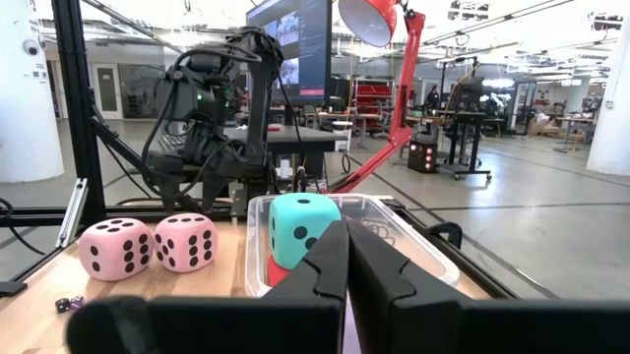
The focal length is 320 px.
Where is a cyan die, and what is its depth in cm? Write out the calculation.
Location: (302, 211)
Edge pixels: (271, 246), (321, 195)
Size in pixels = √((321 − 271)² + (246 − 195)²) = 71 px
Real size ≈ 9.3 cm
Distance from the camera = focal length × real size ÷ size in pixels = 320 × 9.3 ÷ 71 = 41.9 cm
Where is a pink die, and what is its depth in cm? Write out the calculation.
Location: (116, 240)
Edge pixels: (107, 221), (126, 277)
Size in pixels = √((126 − 107)² + (277 − 221)²) = 59 px
Real size ≈ 9.7 cm
Distance from the camera = focal length × real size ÷ size in pixels = 320 × 9.7 ÷ 59 = 52.6 cm
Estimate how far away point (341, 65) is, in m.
5.714
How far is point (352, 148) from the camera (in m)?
5.582
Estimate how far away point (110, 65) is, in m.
5.117
